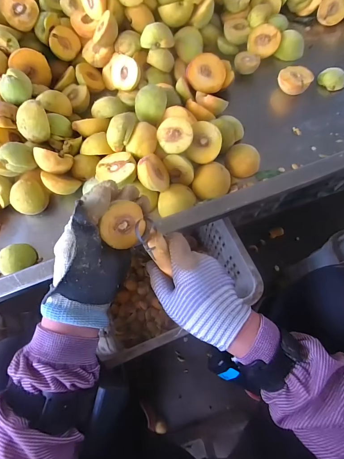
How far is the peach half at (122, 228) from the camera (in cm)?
31.5
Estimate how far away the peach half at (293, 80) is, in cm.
52.7
